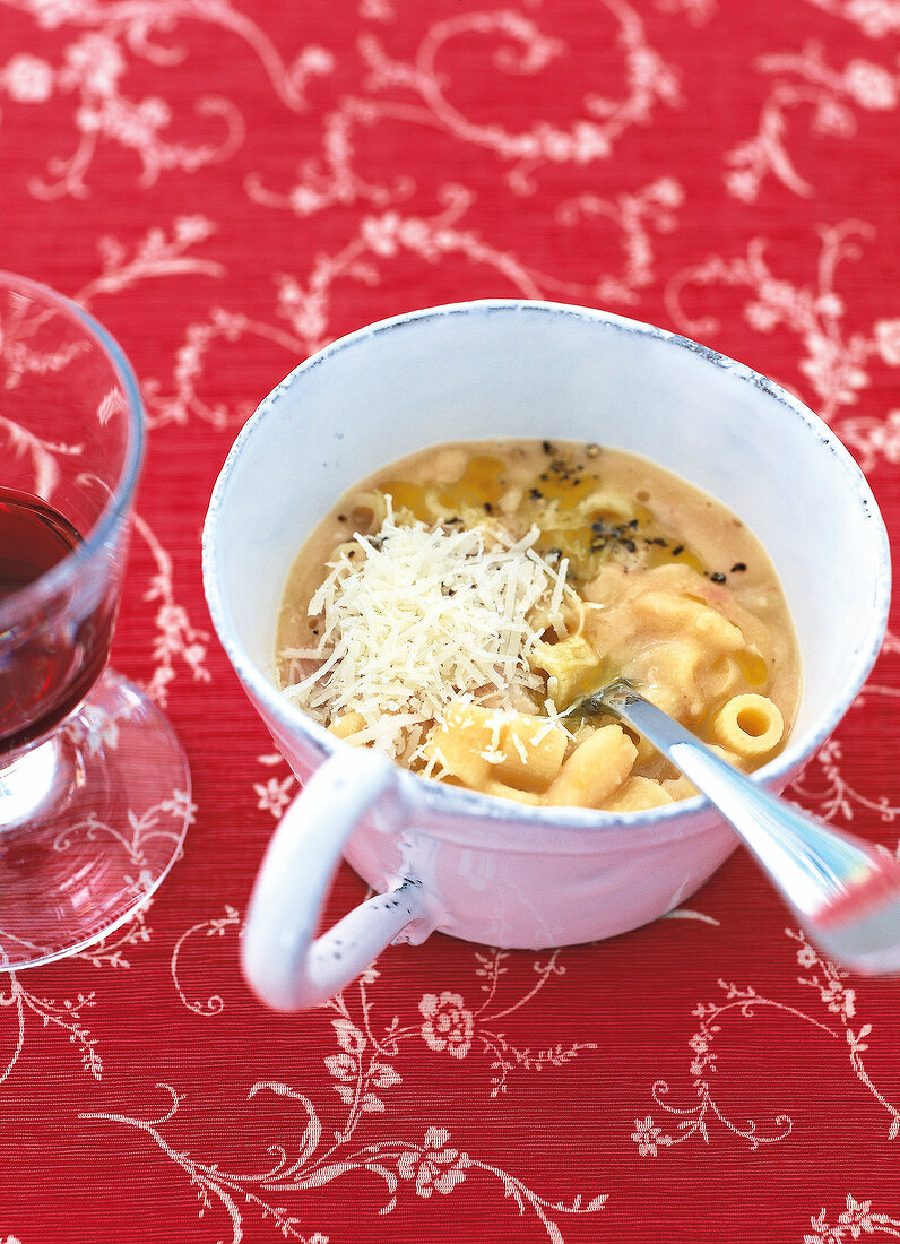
the grated cheese pile at (424, 627) tip-to-tip length: 2.3 inches.
